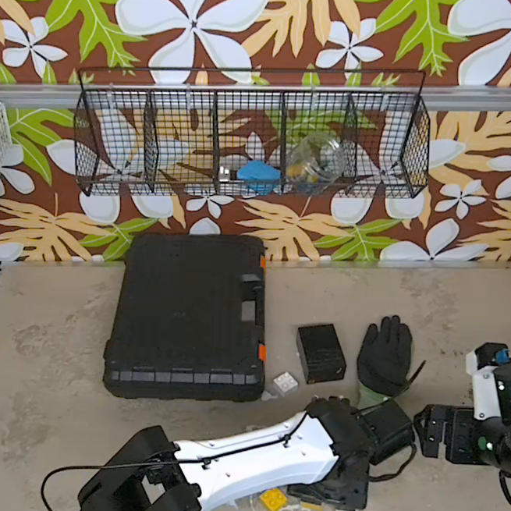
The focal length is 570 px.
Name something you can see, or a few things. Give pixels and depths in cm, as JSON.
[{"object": "yellow lego brick", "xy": [274, 500], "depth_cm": 88.8}, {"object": "small black battery box", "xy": [324, 360], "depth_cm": 101.8}, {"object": "black green work glove", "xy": [384, 353], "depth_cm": 107.1}]
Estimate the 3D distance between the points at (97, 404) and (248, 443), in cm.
52.8
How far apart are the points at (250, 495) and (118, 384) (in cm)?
46.7
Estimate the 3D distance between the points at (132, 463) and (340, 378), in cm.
58.7
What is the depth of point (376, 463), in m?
0.70
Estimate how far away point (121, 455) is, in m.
0.53
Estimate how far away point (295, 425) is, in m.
0.59
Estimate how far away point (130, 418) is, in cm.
99.9
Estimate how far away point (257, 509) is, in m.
0.90
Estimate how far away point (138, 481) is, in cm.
55.3
